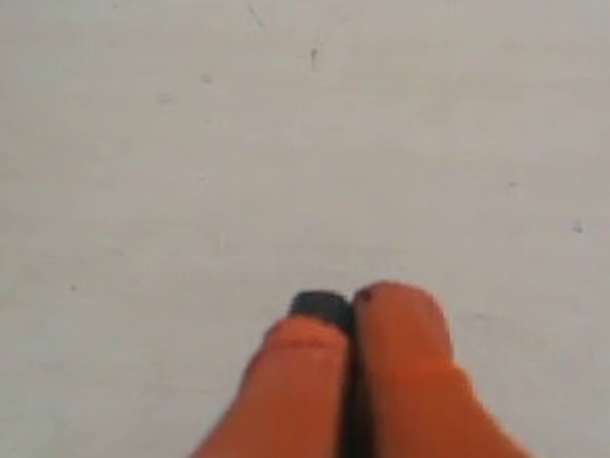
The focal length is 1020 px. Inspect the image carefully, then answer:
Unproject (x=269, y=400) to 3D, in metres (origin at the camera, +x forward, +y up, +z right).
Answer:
(0.092, -0.015, -0.003)

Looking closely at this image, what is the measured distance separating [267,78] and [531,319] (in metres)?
0.205

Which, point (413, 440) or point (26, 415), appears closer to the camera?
point (413, 440)

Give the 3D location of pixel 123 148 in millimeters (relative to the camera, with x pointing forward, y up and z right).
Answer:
(475, 37, -83)

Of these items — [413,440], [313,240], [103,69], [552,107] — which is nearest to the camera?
[413,440]

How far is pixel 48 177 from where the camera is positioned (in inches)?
18.21

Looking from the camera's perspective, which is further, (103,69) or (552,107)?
(103,69)

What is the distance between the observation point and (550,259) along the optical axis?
396 millimetres

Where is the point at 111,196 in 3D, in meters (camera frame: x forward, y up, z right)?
(0.448, 0.014, -0.083)

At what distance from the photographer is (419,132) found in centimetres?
46.8

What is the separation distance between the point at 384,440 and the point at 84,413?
286 mm

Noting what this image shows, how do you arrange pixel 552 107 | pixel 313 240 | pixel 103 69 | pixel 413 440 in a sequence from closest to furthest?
pixel 413 440 < pixel 313 240 < pixel 552 107 < pixel 103 69

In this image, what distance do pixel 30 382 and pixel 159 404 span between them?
0.048 metres

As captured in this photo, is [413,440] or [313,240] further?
[313,240]

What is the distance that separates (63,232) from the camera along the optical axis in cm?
43.2

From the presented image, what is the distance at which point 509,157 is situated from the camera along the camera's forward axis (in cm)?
44.9

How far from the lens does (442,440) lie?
8.5 centimetres

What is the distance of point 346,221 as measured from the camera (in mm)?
422

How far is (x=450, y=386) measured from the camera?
0.306ft

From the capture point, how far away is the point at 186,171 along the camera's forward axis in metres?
0.459

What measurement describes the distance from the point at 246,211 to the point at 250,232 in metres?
0.014

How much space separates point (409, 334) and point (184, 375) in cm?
27.0

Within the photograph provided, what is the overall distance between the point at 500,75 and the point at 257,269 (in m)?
0.175
